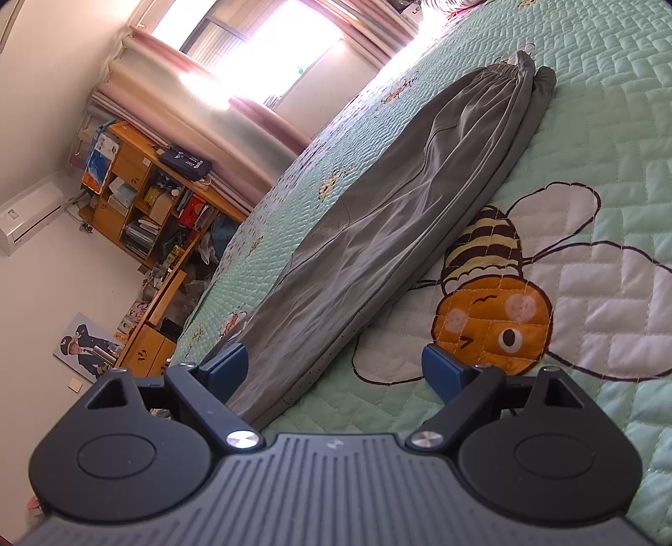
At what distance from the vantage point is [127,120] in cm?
200.6

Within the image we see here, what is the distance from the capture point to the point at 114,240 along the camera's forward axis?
233.1 centimetres

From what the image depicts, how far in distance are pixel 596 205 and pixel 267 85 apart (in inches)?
113.25

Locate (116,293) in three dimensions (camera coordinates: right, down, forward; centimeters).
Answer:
(-179.2, 16.7, 209.1)

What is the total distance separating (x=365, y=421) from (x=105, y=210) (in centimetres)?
294.0

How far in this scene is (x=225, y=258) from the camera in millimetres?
1426

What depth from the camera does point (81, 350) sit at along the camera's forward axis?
5.061ft

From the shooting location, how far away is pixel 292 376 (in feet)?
0.701

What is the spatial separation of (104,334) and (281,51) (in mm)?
2908

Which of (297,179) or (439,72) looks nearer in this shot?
(439,72)

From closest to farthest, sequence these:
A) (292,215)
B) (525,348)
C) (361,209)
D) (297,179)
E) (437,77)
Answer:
(525,348) < (361,209) < (437,77) < (292,215) < (297,179)

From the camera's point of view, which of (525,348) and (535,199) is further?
(535,199)

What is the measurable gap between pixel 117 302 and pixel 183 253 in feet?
2.308

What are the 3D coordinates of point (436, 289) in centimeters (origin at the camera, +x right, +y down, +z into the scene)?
(5.6, 0.9, 17.1)

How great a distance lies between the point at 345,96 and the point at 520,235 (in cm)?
244.5

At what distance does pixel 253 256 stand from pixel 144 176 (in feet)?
6.511

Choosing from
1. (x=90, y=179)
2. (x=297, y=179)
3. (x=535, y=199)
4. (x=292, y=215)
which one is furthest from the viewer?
(x=90, y=179)

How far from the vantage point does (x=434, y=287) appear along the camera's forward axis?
17.3cm

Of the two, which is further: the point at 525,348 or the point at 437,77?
the point at 437,77

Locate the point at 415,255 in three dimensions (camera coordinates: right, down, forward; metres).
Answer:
(0.047, -0.011, 0.181)

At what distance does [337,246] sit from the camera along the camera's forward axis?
316 millimetres

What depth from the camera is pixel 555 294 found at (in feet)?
0.350

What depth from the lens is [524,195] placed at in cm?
15.1
